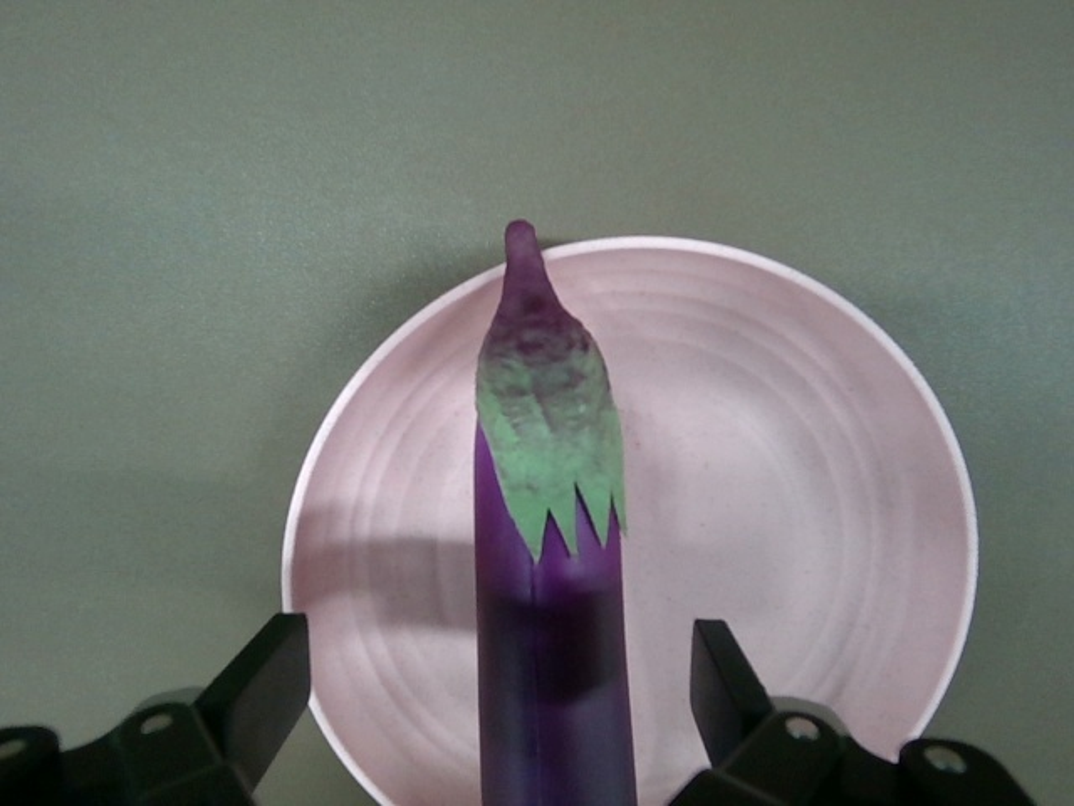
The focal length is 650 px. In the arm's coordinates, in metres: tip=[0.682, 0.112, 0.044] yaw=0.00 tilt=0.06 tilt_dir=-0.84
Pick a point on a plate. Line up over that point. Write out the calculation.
Plate: pixel (799, 499)
Spot straight below the gripper: (501, 656)
Offset right in the image ≈ 0.092 m
Offset up in the image ≈ 0.028 m
Image right, in the arm's axes = (cos(yaw), sin(yaw)) = (cos(0.00), sin(0.00)) = (1.000, 0.000)
Image up, in the arm's axes = (-sin(yaw), cos(yaw)) = (0.000, 1.000)
Move = offset right * image right + offset up * image up = 0.092 * (1.000, 0.000) + 0.028 * (0.000, 1.000) = (0.092, 0.028) m
New position = tip + move = (0.682, 0.112) + (0.092, 0.028) = (0.774, 0.140) m
Distance to move = sqrt(0.092^2 + 0.028^2) = 0.096 m
Lined up already (within 0.02 m)? 0.096 >= 0.02, so no
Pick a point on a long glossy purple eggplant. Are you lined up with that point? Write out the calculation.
Long glossy purple eggplant: pixel (557, 748)
Spot straight below the gripper: (501, 656)
Offset right in the image ≈ 0.013 m
Offset up in the image ≈ -0.014 m
Image right, in the arm's axes = (cos(yaw), sin(yaw)) = (cos(0.00), sin(0.00)) = (1.000, 0.000)
Image up, in the arm's axes = (-sin(yaw), cos(yaw)) = (0.000, 1.000)
Move = offset right * image right + offset up * image up = 0.013 * (1.000, 0.000) + (-0.014) * (0.000, 1.000) = (0.013, -0.014) m
New position = tip + move = (0.682, 0.112) + (0.013, -0.014) = (0.695, 0.098) m
Distance to move = sqrt(0.013^2 + (-0.014)^2) = 0.019 m
Lined up (within 0.02 m)? 0.019 < 0.02, so yes
